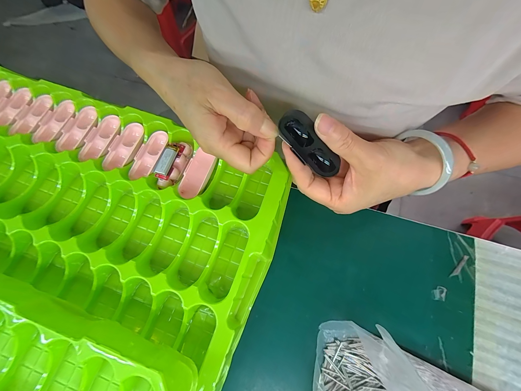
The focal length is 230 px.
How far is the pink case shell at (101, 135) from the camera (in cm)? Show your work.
Endpoints: (115, 115), (85, 161)
Actual size ≈ 6.2 cm
Apparent size = √((115 - 85)² + (161 - 115)²) = 55 px
Distance from the camera = focal length · actual size / apparent size = 230 · 6.2 / 55 = 25.9 cm
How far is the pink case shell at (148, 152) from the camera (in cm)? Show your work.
Endpoints: (162, 130), (134, 180)
Actual size ≈ 6.2 cm
Apparent size = √((162 - 134)² + (180 - 130)²) = 57 px
Distance from the camera = focal length · actual size / apparent size = 230 · 6.2 / 57 = 25.0 cm
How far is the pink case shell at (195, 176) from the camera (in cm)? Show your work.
Endpoints: (207, 153), (184, 198)
Actual size ≈ 5.4 cm
Apparent size = √((207 - 184)² + (198 - 153)²) = 51 px
Distance from the camera = focal length · actual size / apparent size = 230 · 5.4 / 51 = 24.4 cm
